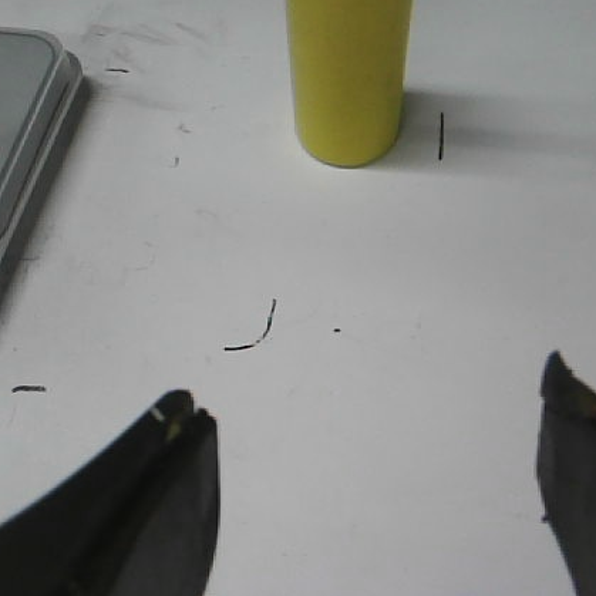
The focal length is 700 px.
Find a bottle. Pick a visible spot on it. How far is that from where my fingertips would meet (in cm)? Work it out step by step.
Where the fingertips would meet: pixel (378, 435), depth ≈ 11.7 cm
Bottle: pixel (347, 39), depth ≈ 32.0 cm
Ahead = object depth - fingertip depth = 32.0 - 11.7 = 20.3 cm
Right of the fingertips ≈ -0.9 cm
Down from the fingertips ≈ -12.5 cm
Straight-line distance = √(ahead² + right² + down²) = √(20.3² + (-0.9)² + (-12.5)²) = 23.9 cm
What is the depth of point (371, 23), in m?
0.314
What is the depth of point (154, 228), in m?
0.385
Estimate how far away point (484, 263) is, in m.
0.379
